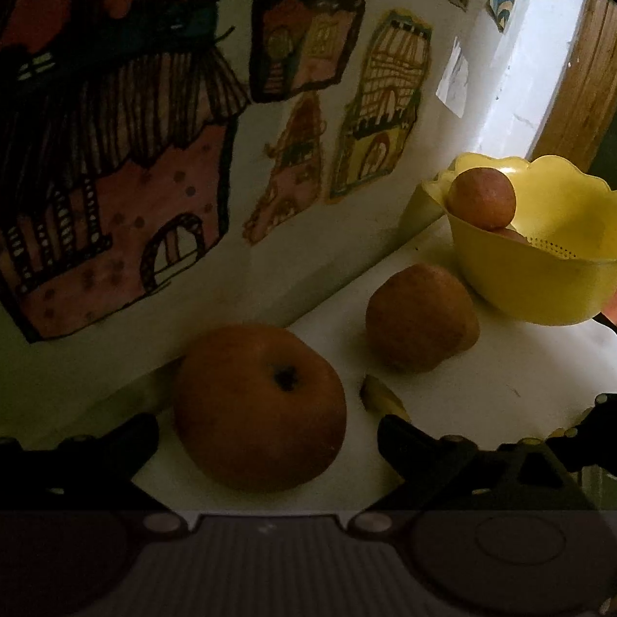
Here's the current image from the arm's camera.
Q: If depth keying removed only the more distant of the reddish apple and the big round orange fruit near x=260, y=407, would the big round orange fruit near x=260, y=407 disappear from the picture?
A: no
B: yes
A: A
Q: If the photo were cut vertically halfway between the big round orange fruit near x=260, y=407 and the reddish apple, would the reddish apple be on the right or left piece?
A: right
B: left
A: A
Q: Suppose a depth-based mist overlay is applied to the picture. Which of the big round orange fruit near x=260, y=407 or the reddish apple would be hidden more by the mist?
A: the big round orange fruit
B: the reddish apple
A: B
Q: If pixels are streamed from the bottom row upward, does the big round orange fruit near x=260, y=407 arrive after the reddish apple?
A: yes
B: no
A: B
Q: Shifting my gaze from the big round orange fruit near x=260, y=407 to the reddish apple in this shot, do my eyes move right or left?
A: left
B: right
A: B
